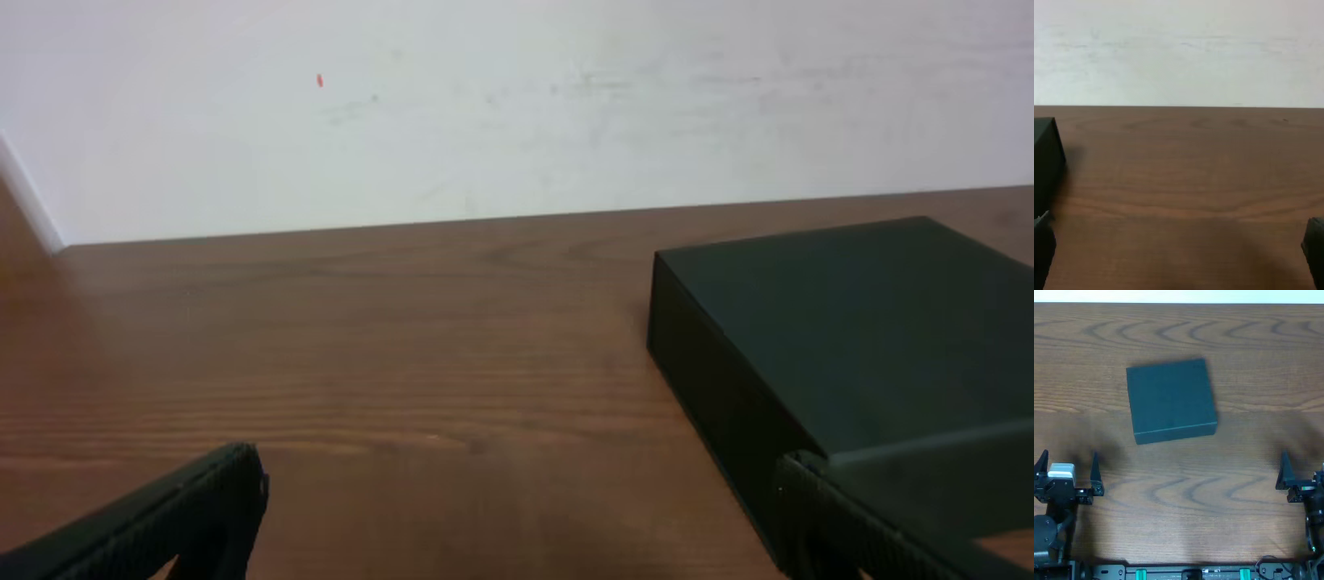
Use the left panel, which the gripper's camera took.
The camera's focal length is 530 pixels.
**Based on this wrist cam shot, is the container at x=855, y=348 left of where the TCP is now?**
Nope.

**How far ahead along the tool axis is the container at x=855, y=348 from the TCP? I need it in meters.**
0.142m or so.

